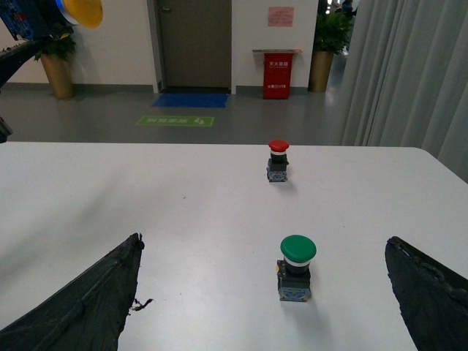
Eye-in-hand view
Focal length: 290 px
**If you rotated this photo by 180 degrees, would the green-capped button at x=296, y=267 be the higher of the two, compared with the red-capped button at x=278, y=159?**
yes

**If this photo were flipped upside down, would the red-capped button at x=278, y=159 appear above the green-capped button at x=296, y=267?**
no

